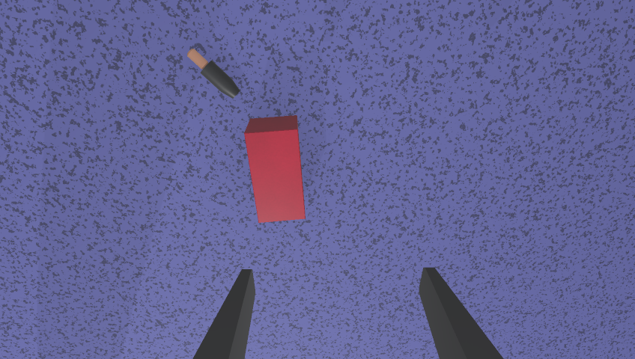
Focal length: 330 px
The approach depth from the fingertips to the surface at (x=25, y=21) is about 8.2 cm.
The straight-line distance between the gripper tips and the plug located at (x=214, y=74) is 12.5 cm.
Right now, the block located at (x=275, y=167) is 6.9 cm from the gripper tips.
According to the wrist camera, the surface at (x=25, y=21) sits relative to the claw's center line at 10.1 cm up.
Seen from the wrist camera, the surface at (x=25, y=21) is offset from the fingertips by 15.9 cm left.
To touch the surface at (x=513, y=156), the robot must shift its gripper 12.5 cm right, 1.7 cm up and 9.2 cm forward.
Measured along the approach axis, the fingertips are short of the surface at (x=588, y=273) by 9.0 cm.
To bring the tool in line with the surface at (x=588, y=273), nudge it right.
